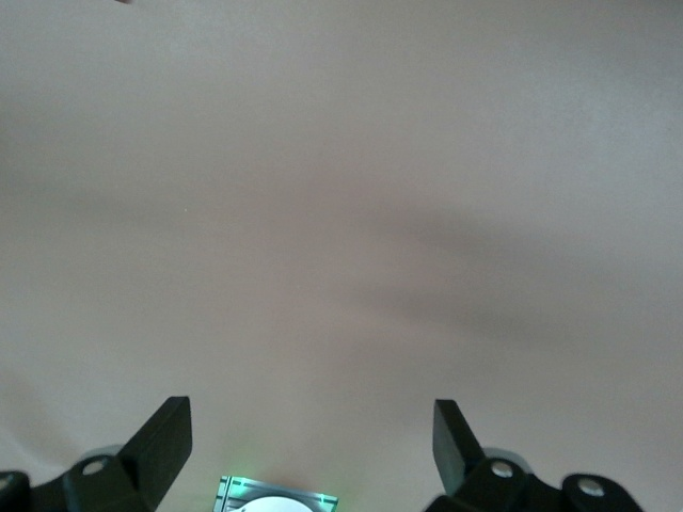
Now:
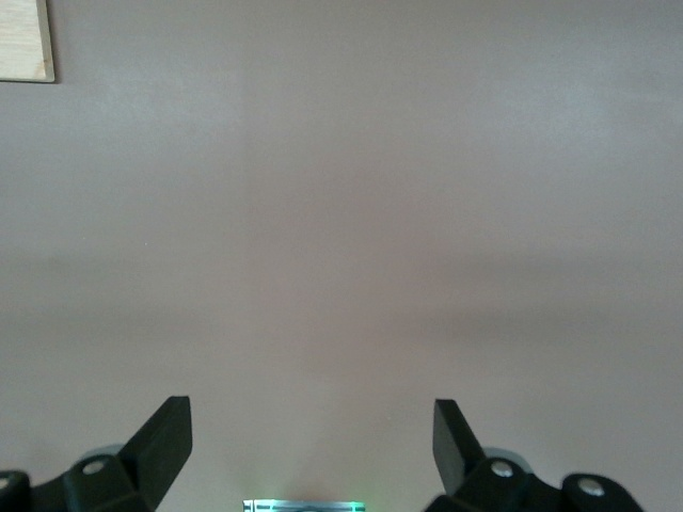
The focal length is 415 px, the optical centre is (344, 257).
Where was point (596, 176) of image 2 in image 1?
[659, 259]
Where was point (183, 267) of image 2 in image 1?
[219, 243]
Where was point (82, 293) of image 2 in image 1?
[101, 243]
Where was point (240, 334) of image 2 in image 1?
[262, 323]
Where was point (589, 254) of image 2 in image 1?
[623, 328]
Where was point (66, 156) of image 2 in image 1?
[117, 90]
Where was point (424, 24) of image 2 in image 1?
[554, 58]
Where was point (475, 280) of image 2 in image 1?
[510, 326]
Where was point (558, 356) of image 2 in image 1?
[560, 411]
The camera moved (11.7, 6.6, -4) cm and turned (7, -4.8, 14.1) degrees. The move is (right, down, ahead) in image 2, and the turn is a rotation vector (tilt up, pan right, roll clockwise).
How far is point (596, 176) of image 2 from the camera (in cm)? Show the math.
Match in image 1: (659, 259)
Lens distortion: small
With the camera's turn undone = (659, 259) rotated by (-7, 4.8, -14.1) degrees = (713, 225)
Parallax in x = 713 - 596 = 117 px
Pixels from centre = 713 - 344 = 369 px
Depth = (focal length · move right - pixels from centre · move ahead) / parallax = (415 · 11.7 - 369 · (-4)) / 117 = (4855.5 - (-1476)) / 117 = 6331.5 / 117 = 54.1 cm
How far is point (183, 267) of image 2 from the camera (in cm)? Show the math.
Match in image 1: (219, 243)
Lens distortion: small
With the camera's turn undone = (219, 243) rotated by (-7, 4.8, -14.1) degrees = (262, 319)
Parallax in x = 262 - 183 = 79 px
Pixels from centre = 262 - 344 = -82 px
Depth = (focal length · move right - pixels from centre · move ahead) / parallax = (415 · 11.7 - (-82) · (-4)) / 79 = (4855.5 - 328) / 79 = 4527.5 / 79 = 57.3 cm
